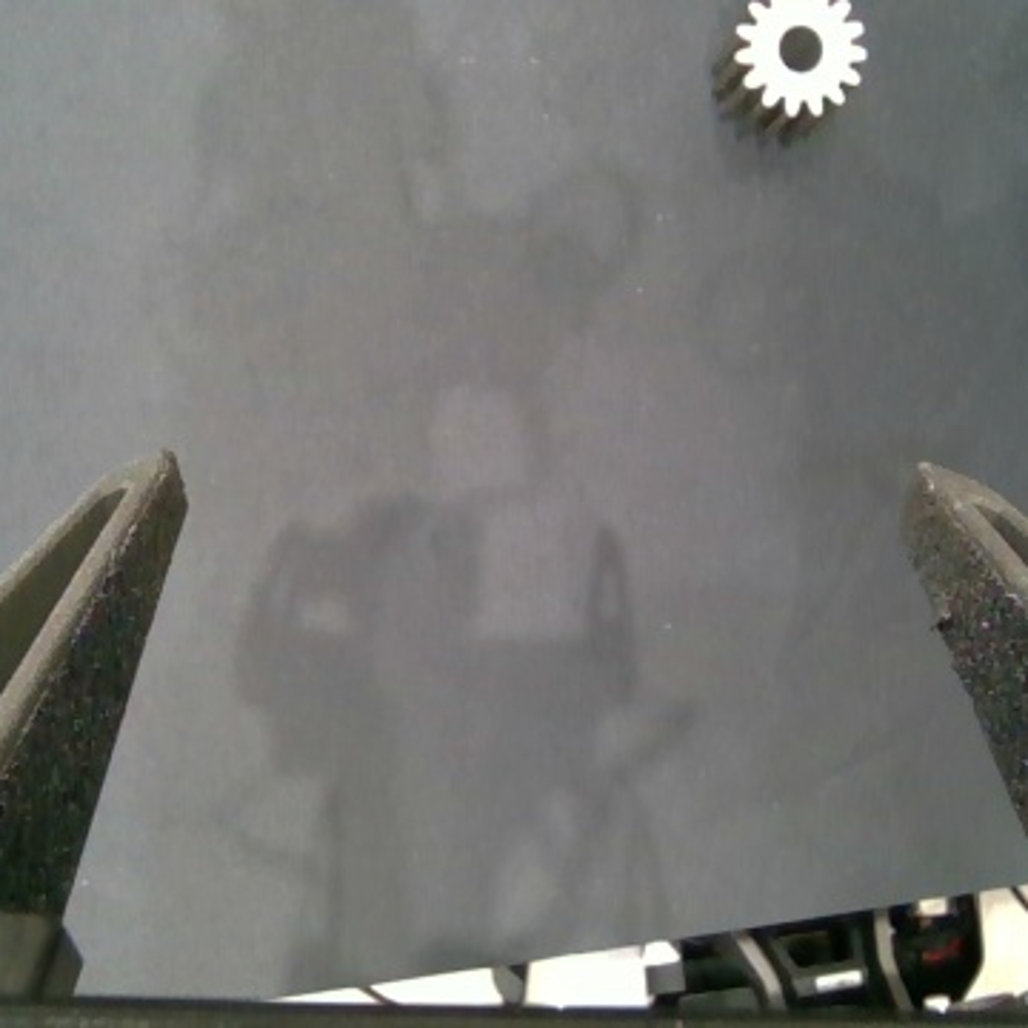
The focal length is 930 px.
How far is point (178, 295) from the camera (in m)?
0.307
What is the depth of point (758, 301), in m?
0.320
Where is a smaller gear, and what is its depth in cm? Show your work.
Position in the image: (786, 72)
Edges: (715, 68), (858, 68)
Size in the image = 858 − 715 = 143 px
Physical size ≈ 4.4 cm
Distance from the camera = focal length × physical size / size in the image = 930 × 4.4 / 143 = 28.6 cm
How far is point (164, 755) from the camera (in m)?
0.312
